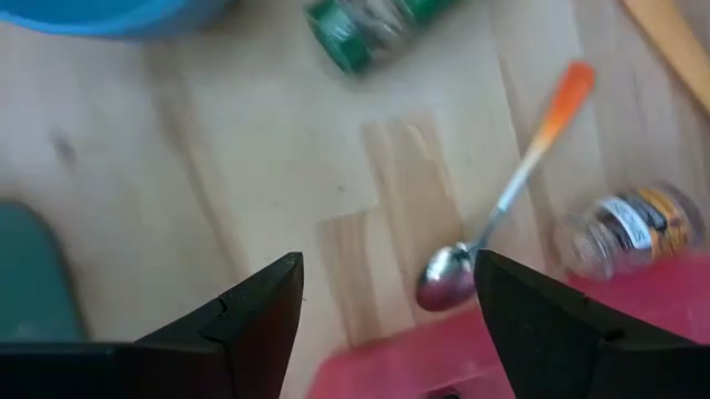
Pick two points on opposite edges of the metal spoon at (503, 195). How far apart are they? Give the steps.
Real span: about 16.9 cm
Edge pixels: (431, 310), (587, 64)
Apparent span = sqrt((587 - 431)^2 + (310 - 64)^2) = 291 px
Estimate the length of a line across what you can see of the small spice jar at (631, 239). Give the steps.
Real span: about 3.9 cm
Edge pixels: (617, 195), (641, 268)
Apparent span = sqrt((641 - 617)^2 + (268 - 195)^2) = 77 px
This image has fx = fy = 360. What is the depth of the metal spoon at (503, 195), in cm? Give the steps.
Distance from the camera = focal length * real span / apparent span = 360 * 16.9 / 291 = 20.9 cm
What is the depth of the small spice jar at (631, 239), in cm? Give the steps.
Distance from the camera = focal length * real span / apparent span = 360 * 3.9 / 77 = 18.2 cm
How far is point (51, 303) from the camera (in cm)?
20.0
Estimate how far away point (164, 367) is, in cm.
4.3
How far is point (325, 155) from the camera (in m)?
0.21
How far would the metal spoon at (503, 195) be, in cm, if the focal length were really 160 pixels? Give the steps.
Distance from the camera = focal length * real span / apparent span = 160 * 16.9 / 291 = 9.3 cm
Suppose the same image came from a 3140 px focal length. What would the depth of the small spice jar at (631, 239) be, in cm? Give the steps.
Distance from the camera = focal length * real span / apparent span = 3140 * 3.9 / 77 = 159.0 cm
